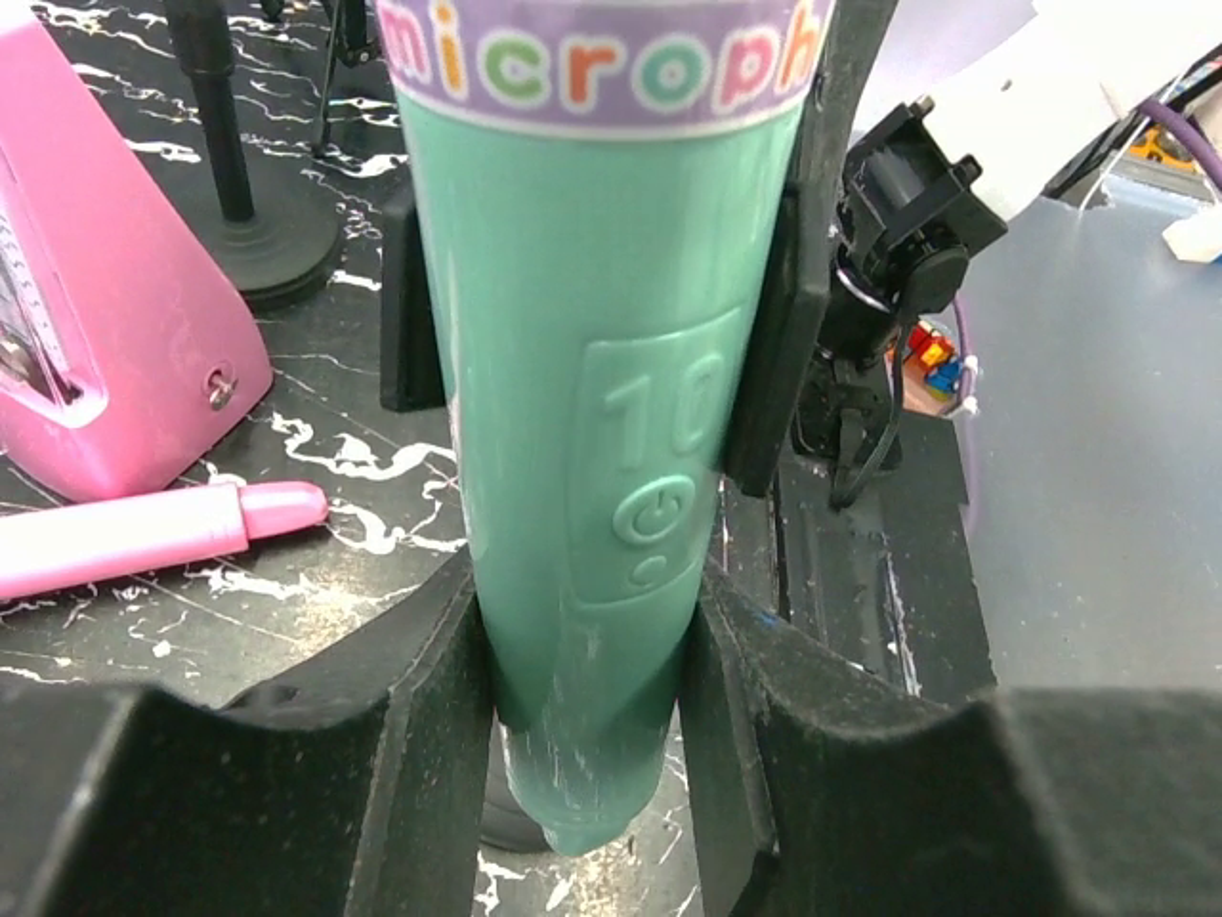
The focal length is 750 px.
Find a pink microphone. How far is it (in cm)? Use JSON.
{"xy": [69, 545], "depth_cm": 29.7}
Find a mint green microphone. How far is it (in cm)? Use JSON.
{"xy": [600, 144], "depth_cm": 5.6}
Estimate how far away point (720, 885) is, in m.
0.09
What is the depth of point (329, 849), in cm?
5.7
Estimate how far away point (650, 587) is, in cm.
9.4
